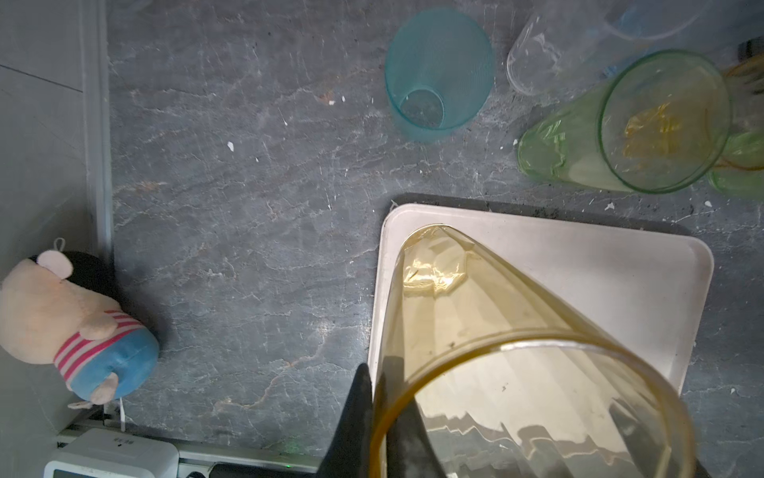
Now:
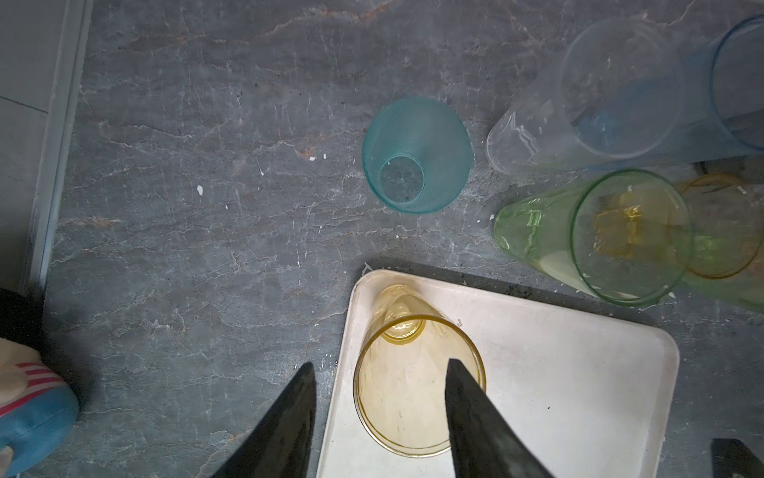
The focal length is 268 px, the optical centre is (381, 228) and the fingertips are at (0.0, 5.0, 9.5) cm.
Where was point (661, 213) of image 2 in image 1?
[695, 100]
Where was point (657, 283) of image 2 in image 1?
[693, 168]
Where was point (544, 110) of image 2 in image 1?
[569, 5]
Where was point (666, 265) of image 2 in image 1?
[702, 152]
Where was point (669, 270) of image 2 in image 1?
[705, 156]
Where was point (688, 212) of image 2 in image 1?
[727, 94]
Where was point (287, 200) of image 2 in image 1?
[312, 147]
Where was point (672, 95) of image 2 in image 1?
out of view
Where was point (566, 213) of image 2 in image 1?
[593, 111]
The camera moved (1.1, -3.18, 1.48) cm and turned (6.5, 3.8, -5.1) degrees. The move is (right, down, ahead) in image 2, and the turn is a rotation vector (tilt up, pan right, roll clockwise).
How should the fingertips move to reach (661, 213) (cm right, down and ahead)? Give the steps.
Same point in image 1: (695, 100)
Lens distortion: small, but non-square pixels can throw off triangulation
Estimated depth ≈ 18.4 cm
Right of the camera = (x - centre x) × depth / focal length = (661 - 381) × 18.4 / 268 = 19.2 cm
Down from the camera = (y - centre y) × depth / focal length = (213 - 228) × 18.4 / 268 = -1.0 cm
Offset = (right, down, depth) - fingertips = (19.2, -1.0, 18.4) - (0.0, 5.0, 9.5) = (19.2, -6.0, 8.9) cm
Between the fingers? no
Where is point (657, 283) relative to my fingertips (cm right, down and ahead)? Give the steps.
Same point in image 1: (693, 168)
Lens distortion: small, but non-square pixels can throw off triangulation
Estimated depth ≈ 17.7 cm
Right of the camera ≈ 18.3 cm
Down from the camera ≈ 3.4 cm
Offset = (right, down, depth) - fingertips = (18.3, 3.4, 17.7) - (0.0, 5.0, 9.5) = (18.3, -1.6, 8.2) cm
Between the fingers? no
